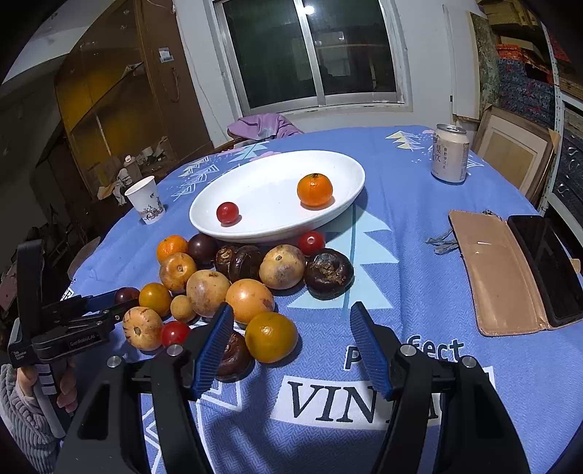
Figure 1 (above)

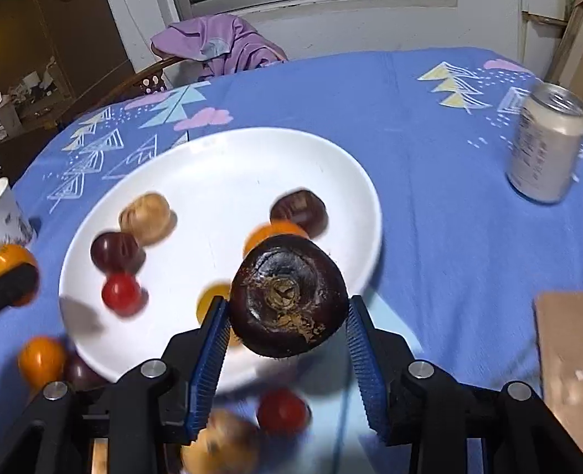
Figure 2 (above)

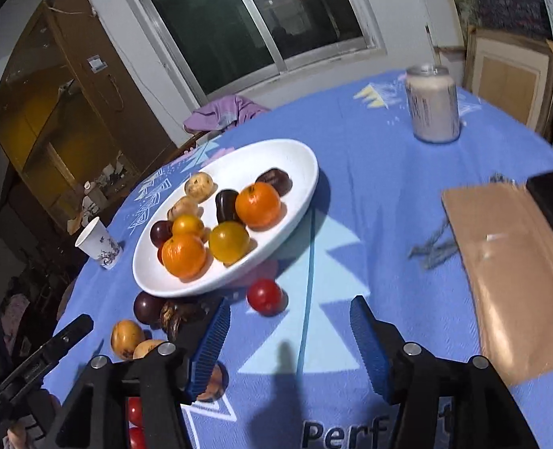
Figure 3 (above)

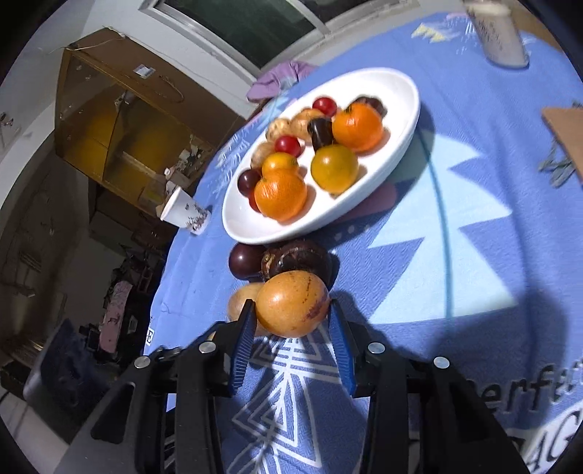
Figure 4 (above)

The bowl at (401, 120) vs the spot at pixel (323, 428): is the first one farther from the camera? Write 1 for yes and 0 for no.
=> 1
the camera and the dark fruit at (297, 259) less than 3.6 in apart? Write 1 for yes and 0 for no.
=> 0
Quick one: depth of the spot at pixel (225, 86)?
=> The depth is 44.6 in.
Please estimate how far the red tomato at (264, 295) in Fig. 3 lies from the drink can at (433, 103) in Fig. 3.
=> My estimate is 10.3 in.
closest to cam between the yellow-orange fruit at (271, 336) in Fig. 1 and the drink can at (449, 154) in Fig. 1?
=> The yellow-orange fruit, I think.
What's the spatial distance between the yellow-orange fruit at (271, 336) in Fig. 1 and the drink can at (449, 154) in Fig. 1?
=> approx 13.7 in
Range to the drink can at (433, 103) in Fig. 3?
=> Roughly 8.2 in.
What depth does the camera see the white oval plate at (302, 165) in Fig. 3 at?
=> It's 11.1 in away.
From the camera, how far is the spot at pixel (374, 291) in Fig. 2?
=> I'd estimate 8.8 in.
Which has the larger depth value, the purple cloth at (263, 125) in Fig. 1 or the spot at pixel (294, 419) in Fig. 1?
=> Farther: the purple cloth at (263, 125) in Fig. 1
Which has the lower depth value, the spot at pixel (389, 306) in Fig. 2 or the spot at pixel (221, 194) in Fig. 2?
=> the spot at pixel (389, 306) in Fig. 2
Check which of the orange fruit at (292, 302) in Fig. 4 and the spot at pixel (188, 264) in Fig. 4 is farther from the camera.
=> Farther: the spot at pixel (188, 264) in Fig. 4
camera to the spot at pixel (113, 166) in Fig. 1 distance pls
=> The camera is 54.6 in from the spot at pixel (113, 166) in Fig. 1.
